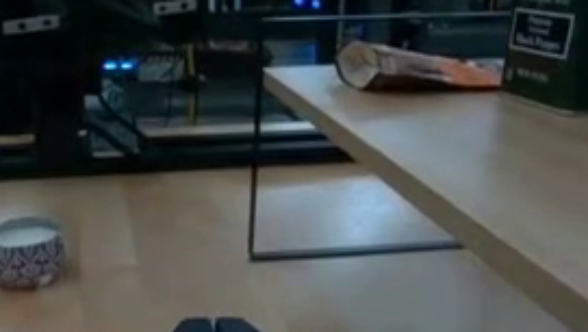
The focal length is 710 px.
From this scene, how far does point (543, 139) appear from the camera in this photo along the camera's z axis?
1.184ft

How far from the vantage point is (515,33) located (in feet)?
1.46

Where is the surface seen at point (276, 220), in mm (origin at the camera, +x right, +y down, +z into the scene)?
(-18, 49, 638)

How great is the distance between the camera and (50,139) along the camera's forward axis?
0.72 metres

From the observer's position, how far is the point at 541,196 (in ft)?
0.93

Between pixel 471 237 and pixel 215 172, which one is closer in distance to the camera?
pixel 471 237

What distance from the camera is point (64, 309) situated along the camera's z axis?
456 mm

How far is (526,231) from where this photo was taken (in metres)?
0.25

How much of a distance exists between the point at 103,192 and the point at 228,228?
6.17 inches

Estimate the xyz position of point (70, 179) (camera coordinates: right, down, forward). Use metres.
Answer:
(-0.236, 0.013, 0.718)

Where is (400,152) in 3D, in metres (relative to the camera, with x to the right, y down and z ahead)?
(0.045, -0.005, 0.335)

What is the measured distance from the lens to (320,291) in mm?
508

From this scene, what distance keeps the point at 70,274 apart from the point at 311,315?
0.18 meters

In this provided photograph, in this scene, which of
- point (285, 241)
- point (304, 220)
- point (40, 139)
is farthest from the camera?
point (40, 139)

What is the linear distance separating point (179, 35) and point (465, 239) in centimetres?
40.6

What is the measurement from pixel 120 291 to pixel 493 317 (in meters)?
0.25

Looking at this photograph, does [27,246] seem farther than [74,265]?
No

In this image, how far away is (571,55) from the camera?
16.22 inches

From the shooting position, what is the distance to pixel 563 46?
41.5 cm

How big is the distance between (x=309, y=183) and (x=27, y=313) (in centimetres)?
35.6

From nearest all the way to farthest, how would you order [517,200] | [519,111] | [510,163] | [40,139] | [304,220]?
[517,200] → [510,163] → [519,111] → [304,220] → [40,139]

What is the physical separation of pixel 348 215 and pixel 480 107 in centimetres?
24.8
